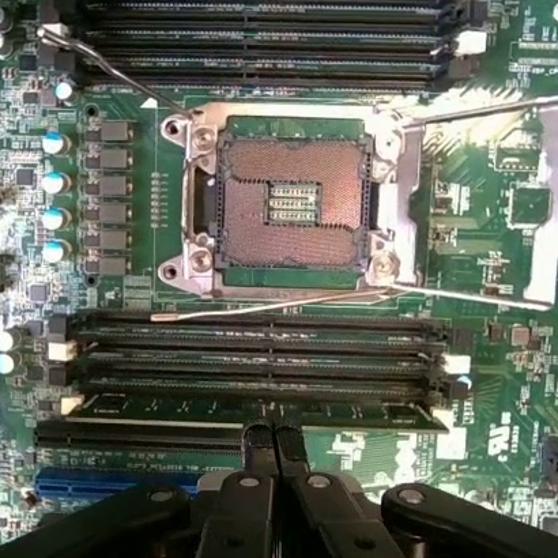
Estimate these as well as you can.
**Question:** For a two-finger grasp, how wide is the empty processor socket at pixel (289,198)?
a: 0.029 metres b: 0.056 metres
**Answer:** b

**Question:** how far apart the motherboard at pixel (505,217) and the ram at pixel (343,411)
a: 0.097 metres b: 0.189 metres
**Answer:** a

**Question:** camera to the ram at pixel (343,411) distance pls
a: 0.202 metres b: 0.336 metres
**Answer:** a

